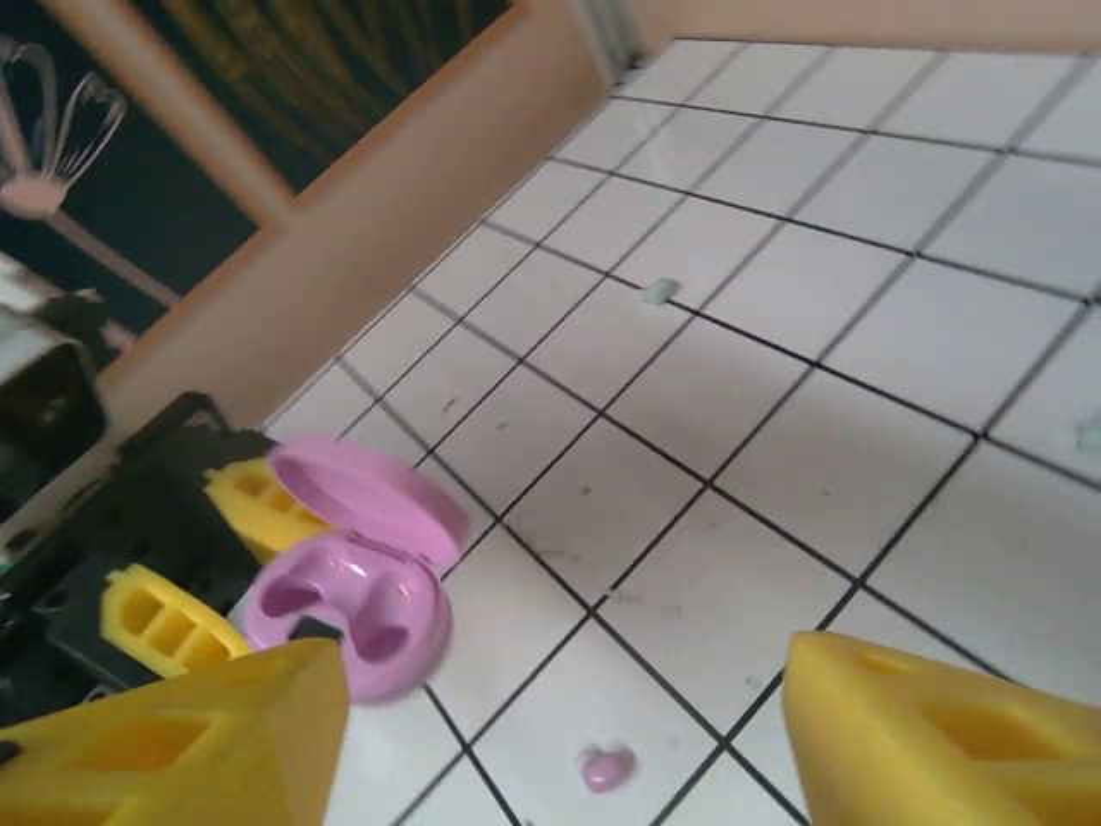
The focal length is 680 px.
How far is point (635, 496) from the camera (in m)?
0.415
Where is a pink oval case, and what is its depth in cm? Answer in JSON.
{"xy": [362, 585], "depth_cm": 18.1}
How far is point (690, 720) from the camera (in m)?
0.327
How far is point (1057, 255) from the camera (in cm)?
38.1
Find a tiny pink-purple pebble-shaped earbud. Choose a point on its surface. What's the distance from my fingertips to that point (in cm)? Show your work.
Where the fingertips would meet: at (565, 671), depth ~ 9.3 cm
Tiny pink-purple pebble-shaped earbud: at (606, 770), depth ~ 32.2 cm
Ahead = object depth - fingertip depth = 32.2 - 9.3 = 22.9 cm
Right of the fingertips ~ 2.5 cm
Down from the fingertips ~ 13.2 cm
Straight-line distance = sqrt(ahead**2 + right**2 + down**2) = sqrt(22.9**2 + 2.5**2 + 13.2**2) = 26.5 cm
